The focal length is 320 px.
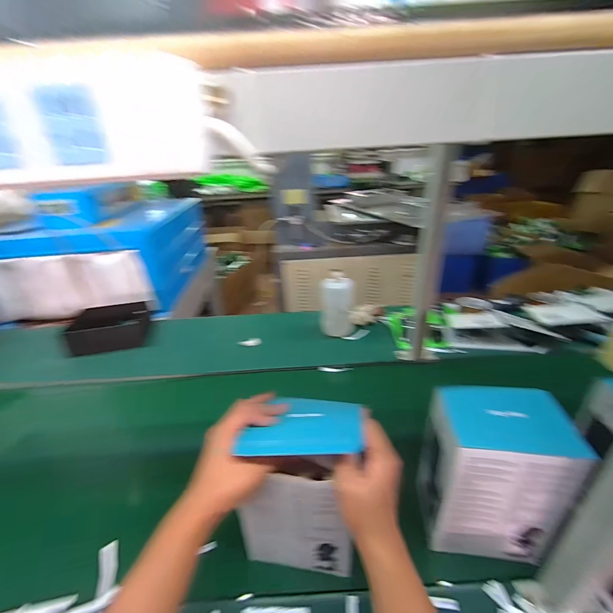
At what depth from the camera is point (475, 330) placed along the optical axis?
1.039m

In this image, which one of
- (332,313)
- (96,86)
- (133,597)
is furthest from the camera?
(332,313)

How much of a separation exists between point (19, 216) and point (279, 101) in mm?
1977

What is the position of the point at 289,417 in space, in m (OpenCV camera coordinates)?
(-0.021, 0.139, 0.398)

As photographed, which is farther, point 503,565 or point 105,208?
point 105,208

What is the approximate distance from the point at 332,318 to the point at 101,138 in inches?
35.52

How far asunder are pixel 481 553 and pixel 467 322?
740mm

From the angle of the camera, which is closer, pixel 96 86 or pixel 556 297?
pixel 96 86

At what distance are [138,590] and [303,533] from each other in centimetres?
21.0

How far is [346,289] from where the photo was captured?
101.1 centimetres

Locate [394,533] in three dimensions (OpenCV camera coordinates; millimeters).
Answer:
(92, 237, 331)

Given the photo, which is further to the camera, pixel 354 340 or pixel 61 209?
pixel 61 209

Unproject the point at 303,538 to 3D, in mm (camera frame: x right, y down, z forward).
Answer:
(-4, 316, 434)

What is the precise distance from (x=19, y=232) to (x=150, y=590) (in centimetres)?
189.3

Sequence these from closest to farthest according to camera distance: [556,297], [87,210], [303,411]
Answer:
[303,411]
[556,297]
[87,210]

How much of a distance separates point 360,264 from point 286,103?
1879 mm

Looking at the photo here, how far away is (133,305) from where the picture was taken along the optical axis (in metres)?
1.194

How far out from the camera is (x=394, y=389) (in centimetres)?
112.5

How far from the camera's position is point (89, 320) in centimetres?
112.1

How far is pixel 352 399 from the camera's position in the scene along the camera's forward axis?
1.282 m

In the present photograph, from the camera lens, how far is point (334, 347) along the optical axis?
1.030 metres

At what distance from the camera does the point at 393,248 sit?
1829mm

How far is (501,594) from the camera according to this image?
43.2cm
